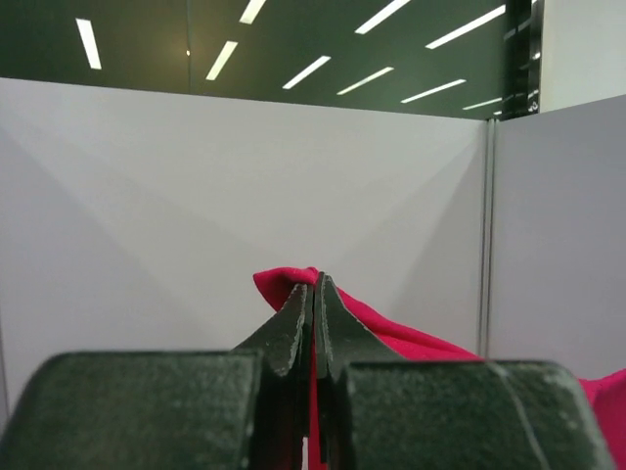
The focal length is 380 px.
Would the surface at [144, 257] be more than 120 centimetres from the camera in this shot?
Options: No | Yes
No

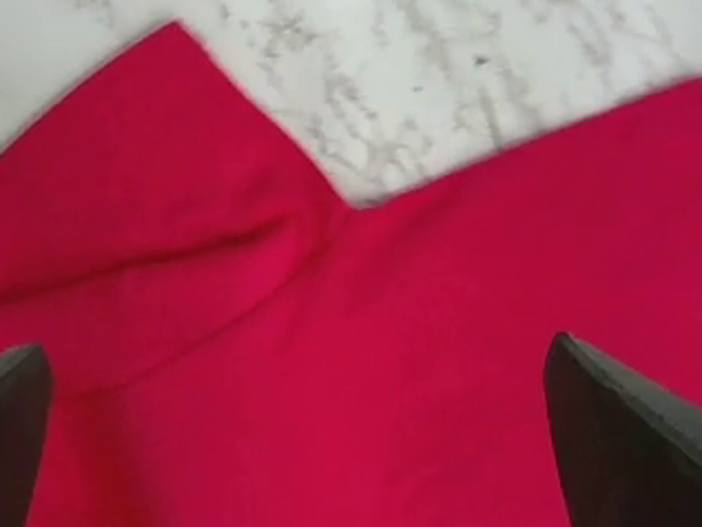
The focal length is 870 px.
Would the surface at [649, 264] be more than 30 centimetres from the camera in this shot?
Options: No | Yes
Yes

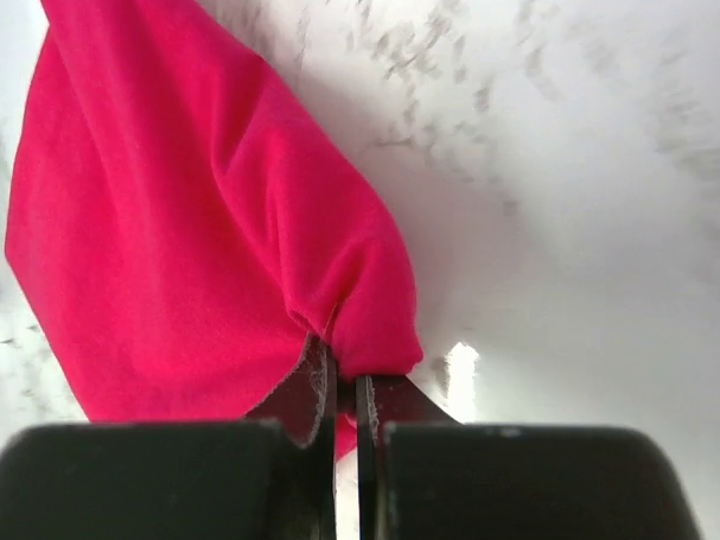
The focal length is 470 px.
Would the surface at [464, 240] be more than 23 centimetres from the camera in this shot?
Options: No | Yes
No

